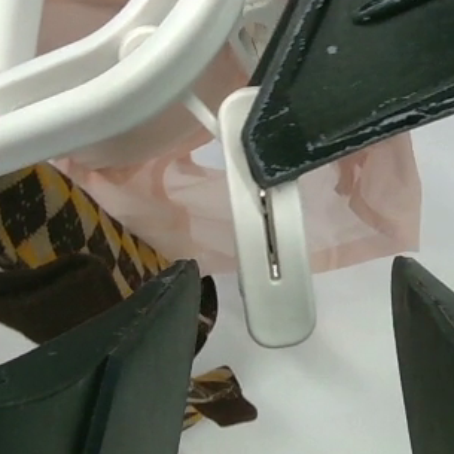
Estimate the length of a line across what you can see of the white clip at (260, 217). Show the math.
Real span ≈ 1.4 cm
Endpoints: (234, 221), (302, 212)
Span in pixels = √((302 − 234)² + (221 − 212)²) = 69 px
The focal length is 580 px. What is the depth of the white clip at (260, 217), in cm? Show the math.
Depth = focal length × real span ÷ span in pixels = 580 × 1.4 ÷ 69 = 11.8 cm
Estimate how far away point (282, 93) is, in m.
0.115
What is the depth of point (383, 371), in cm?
45.3
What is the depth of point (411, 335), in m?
0.121
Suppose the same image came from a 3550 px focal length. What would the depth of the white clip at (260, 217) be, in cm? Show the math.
Depth = focal length × real span ÷ span in pixels = 3550 × 1.4 ÷ 69 = 72.0 cm
